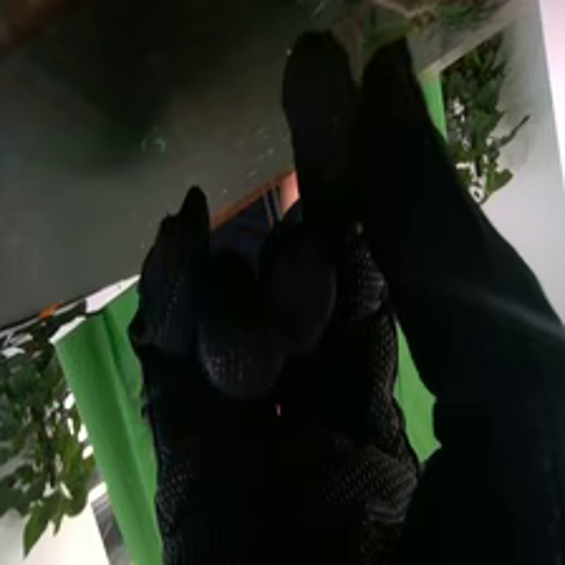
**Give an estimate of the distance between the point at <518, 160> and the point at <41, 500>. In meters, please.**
~4.457m

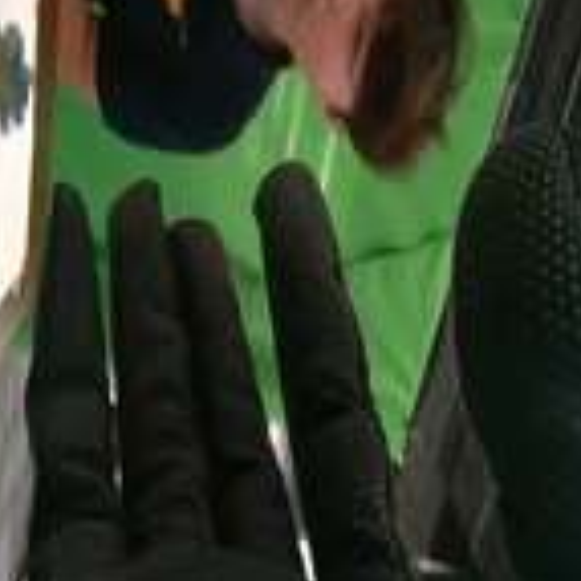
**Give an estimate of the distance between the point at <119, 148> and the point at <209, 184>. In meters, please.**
~0.264m

